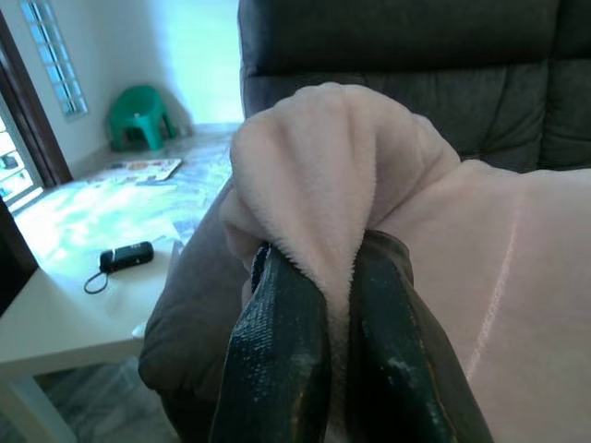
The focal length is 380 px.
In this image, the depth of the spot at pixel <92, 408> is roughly 100 cm.
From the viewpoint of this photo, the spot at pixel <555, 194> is 12 cm away.
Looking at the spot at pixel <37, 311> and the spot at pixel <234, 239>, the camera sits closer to the spot at pixel <234, 239>.
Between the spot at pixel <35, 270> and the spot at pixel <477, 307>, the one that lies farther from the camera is the spot at pixel <35, 270>.
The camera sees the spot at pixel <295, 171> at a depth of 8 cm.
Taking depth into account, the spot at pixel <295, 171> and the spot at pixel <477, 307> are 6 cm apart.
